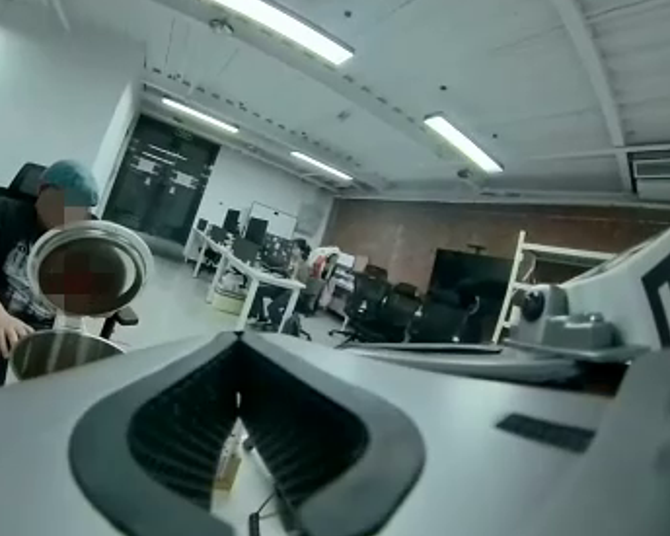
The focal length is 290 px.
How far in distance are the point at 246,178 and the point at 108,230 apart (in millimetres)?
4478

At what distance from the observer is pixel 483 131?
10.080 ft

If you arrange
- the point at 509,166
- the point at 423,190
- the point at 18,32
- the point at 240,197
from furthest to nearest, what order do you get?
the point at 423,190, the point at 240,197, the point at 509,166, the point at 18,32

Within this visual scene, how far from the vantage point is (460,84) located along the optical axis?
235.3 centimetres

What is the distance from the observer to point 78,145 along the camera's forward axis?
2177 millimetres

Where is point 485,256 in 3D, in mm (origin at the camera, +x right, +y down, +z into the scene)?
(1927, -86, 3866)

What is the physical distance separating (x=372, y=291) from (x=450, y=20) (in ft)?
11.038

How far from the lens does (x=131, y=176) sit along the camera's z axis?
3652 mm

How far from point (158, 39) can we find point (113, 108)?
0.970m

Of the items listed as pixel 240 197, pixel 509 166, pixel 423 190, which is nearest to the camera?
pixel 509 166

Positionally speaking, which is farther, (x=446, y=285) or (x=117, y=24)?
(x=446, y=285)

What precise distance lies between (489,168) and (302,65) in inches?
88.42

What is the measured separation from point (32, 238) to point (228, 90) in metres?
3.560

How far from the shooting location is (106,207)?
3556mm

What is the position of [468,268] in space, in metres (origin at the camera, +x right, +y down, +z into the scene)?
(1.740, 0.045, 4.004)

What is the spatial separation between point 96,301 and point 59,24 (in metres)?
4.071

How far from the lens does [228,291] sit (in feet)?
12.127

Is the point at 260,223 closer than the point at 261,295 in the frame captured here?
Yes

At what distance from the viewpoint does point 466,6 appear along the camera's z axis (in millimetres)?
1476

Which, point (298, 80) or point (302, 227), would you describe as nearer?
point (298, 80)

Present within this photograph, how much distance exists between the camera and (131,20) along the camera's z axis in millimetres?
1818

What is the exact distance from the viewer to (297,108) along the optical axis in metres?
3.490

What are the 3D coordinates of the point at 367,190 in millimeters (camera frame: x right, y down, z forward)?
(653, -1457, 5669)
